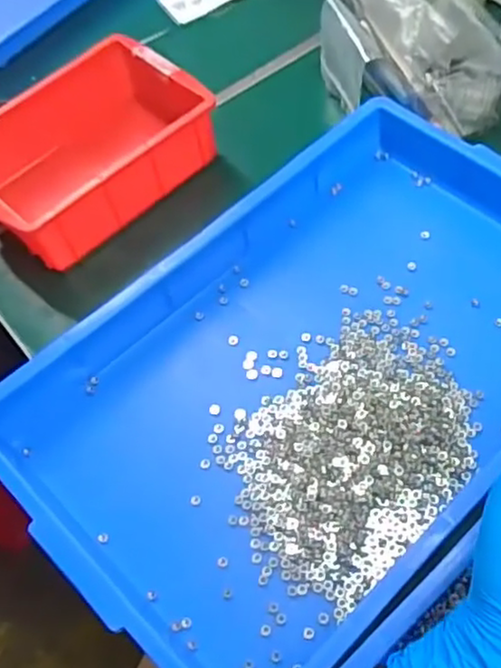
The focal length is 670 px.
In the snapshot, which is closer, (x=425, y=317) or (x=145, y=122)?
(x=425, y=317)

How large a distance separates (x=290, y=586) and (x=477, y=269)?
0.924 feet

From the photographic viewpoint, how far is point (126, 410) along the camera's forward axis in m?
0.508

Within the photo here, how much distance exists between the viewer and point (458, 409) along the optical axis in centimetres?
45.2

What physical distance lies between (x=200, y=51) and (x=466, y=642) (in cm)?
63.6

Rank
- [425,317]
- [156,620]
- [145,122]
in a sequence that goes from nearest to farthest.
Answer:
[156,620]
[425,317]
[145,122]

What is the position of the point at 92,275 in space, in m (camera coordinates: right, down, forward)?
(-0.133, -0.046, 0.610)

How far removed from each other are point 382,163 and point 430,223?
0.082 m

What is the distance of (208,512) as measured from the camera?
1.449 feet

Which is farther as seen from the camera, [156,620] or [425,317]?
[425,317]

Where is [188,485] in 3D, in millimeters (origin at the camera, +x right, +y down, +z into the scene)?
(-41, 106, 454)

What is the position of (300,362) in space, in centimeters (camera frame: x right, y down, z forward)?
(3.9, 2.4, 49.3)

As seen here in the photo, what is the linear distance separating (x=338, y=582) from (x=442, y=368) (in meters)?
0.172

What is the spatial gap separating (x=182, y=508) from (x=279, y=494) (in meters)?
0.067

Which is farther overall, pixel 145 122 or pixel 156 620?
pixel 145 122

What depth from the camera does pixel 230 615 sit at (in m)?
0.402

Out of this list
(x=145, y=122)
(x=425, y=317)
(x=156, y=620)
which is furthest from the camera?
(x=145, y=122)

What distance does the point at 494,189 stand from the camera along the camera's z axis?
528 millimetres

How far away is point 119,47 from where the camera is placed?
65.0 centimetres

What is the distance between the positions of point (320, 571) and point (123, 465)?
161mm

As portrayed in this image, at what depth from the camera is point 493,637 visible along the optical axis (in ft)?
0.793

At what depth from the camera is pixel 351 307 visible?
1.690 ft

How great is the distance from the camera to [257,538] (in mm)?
424
